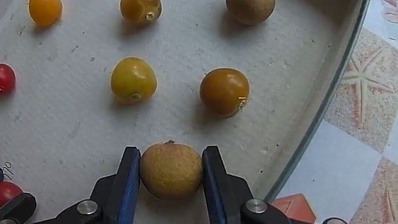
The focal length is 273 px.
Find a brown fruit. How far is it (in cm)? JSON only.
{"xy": [171, 171], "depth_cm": 10.6}
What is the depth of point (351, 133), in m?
0.12
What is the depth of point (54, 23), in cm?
16.0
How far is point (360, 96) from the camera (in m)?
0.12
